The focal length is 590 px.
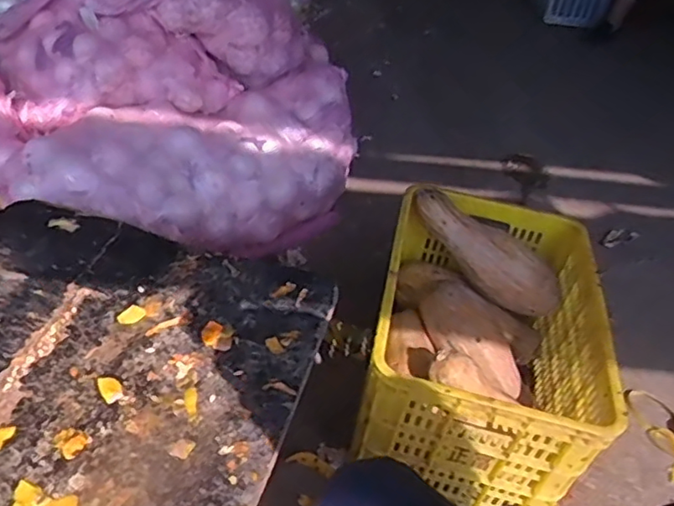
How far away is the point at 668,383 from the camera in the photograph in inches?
55.26

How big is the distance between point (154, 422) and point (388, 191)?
1281mm

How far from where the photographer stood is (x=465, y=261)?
3.955 feet

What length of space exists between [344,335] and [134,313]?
20.86 inches

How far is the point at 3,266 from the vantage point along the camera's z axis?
88.0cm

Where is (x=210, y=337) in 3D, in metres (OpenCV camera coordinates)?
(-0.175, 0.117, 0.808)

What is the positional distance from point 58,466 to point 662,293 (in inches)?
68.78

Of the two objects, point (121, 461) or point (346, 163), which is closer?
point (121, 461)

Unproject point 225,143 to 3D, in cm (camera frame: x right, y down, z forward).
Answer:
(-24.7, -24.1, 131.0)

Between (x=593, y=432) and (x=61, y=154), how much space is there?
40.96 inches

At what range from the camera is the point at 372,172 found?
2021 millimetres

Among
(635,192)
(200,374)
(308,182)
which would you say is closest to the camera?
(200,374)

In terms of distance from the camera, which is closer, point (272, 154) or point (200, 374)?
point (200, 374)

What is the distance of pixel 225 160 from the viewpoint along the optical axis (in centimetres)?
128.7

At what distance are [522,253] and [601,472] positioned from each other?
0.46 meters

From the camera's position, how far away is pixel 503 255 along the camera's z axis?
1.22 metres

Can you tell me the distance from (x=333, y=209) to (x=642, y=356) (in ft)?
3.37

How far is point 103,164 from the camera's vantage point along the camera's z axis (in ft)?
3.90

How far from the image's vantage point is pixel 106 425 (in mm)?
685

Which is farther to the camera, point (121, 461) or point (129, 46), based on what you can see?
point (129, 46)

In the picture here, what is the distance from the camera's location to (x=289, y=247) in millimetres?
1470

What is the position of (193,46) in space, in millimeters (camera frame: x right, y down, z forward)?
(-348, -498, 1433)

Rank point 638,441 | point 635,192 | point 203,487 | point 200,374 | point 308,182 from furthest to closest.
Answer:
point 635,192, point 308,182, point 638,441, point 200,374, point 203,487
